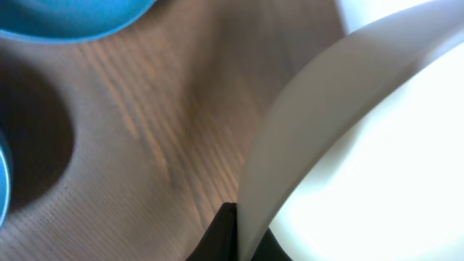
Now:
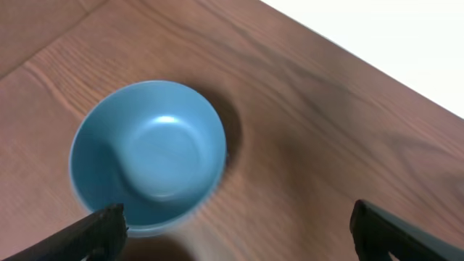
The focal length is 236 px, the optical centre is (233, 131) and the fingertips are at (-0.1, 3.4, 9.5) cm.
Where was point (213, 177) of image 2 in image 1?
[130, 16]
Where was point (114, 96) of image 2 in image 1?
out of view
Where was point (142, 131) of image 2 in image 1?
out of view
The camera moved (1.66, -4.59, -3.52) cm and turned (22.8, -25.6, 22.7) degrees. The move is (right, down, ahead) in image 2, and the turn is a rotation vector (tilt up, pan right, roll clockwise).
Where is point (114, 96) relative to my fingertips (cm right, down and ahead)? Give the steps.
Same point in image 1: out of view, so can't triangulate
Estimated depth ≈ 27.6 cm
Right of the camera ≈ -14.1 cm
Down from the camera ≈ -4.1 cm
Offset = (right, down, depth) − fingertips = (-14.1, -4.1, 27.6) − (-0.1, 3.4, 9.5) = (-14.0, -7.5, 18.1) cm
Between the fingers? no
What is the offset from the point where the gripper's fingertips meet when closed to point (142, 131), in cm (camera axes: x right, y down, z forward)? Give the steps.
Same point in image 1: out of view, so can't triangulate
Estimated depth ≈ 31.9 cm
Right of the camera = (x − centre x) × depth ÷ focal length = (142 − 233) × 31.9 ÷ 236 = -12.3 cm
Down from the camera = (y − centre y) × depth ÷ focal length = (131 − 131) × 31.9 ÷ 236 = 0.0 cm
Offset = (right, down, depth) − fingertips = (-12.3, 0.0, 31.9) − (-0.1, 3.4, 9.5) = (-12.2, -3.4, 22.4) cm
Between the fingers? no
